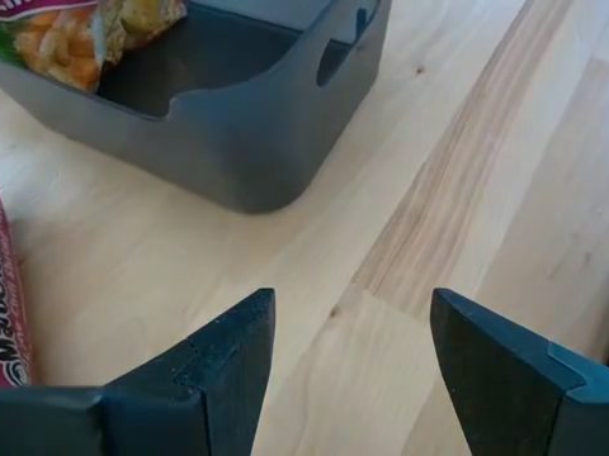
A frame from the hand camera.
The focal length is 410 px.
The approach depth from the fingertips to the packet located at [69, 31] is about 13.1 centimeters.
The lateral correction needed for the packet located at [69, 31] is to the left.
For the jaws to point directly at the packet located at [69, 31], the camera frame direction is up.
